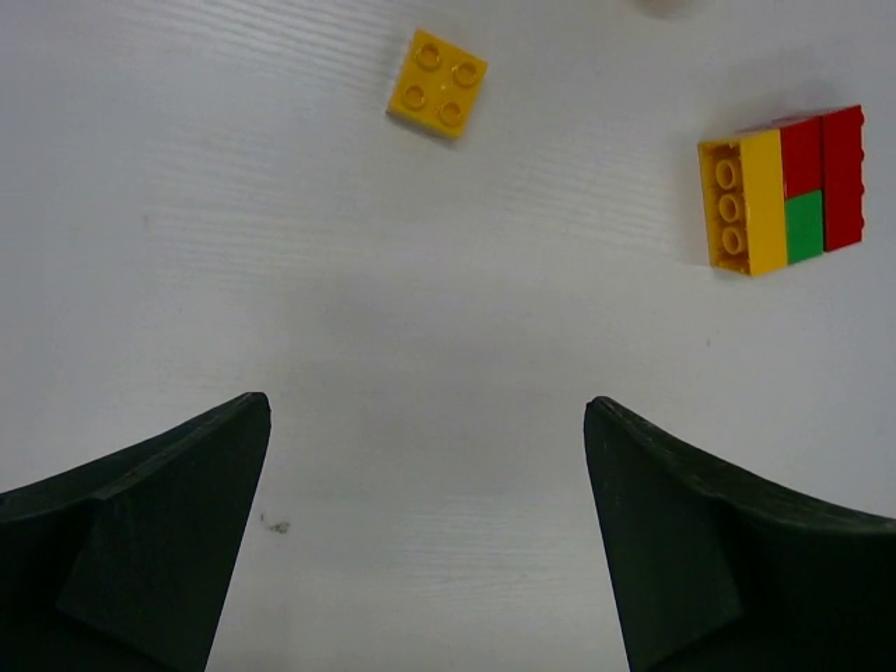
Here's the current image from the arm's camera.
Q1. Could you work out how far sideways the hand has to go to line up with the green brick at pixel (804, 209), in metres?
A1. For the green brick at pixel (804, 209): 0.170m to the right.

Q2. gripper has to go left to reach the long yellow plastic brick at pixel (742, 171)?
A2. No.

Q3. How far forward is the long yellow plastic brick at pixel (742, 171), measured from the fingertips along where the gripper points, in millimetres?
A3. 128mm in the pointing direction.

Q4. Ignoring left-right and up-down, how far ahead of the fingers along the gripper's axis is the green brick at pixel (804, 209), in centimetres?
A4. Something like 12.4cm.

